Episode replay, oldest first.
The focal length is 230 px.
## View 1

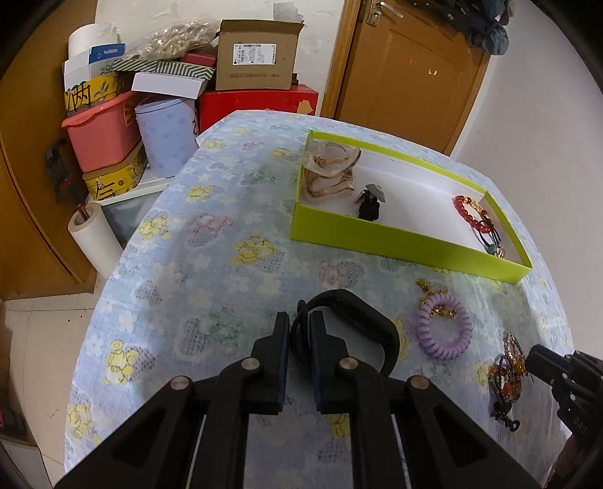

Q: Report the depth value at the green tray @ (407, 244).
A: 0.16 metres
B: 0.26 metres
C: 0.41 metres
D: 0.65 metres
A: A
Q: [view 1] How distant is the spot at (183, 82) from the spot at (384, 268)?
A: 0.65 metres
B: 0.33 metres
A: A
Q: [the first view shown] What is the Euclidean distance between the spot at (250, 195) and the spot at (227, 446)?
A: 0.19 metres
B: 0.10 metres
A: A
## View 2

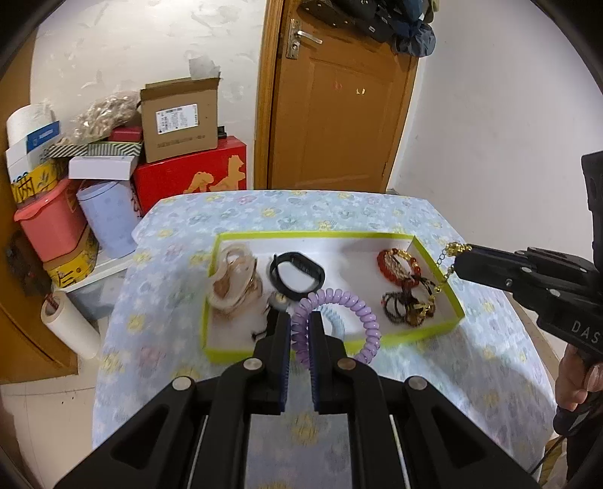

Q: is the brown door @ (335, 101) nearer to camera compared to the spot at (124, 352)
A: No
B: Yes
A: A
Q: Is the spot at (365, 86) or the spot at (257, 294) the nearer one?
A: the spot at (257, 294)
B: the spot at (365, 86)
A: A
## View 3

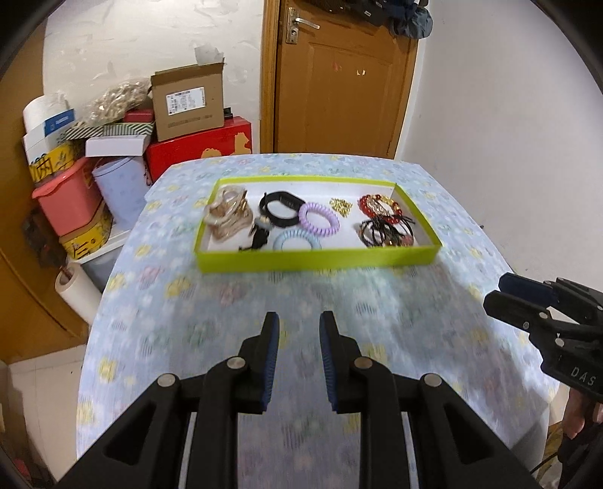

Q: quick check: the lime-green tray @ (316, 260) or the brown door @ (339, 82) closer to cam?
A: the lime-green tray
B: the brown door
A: A
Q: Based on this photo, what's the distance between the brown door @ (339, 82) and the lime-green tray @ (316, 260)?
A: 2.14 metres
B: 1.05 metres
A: B
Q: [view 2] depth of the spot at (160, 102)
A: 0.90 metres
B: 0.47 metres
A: B
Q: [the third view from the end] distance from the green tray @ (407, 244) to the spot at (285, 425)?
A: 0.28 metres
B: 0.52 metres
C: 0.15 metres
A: C
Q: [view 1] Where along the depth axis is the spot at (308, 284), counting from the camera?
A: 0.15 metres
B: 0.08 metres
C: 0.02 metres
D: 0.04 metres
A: A
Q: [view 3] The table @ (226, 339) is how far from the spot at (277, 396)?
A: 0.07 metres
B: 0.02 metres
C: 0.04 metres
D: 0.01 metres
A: A
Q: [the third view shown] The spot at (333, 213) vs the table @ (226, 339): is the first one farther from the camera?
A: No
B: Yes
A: B
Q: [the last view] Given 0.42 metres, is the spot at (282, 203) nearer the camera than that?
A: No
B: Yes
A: B
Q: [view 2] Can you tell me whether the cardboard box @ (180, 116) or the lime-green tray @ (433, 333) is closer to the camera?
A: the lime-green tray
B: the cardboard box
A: A
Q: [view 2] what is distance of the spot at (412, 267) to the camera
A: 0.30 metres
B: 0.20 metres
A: A
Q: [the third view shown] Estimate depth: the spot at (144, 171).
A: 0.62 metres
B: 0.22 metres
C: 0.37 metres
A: A
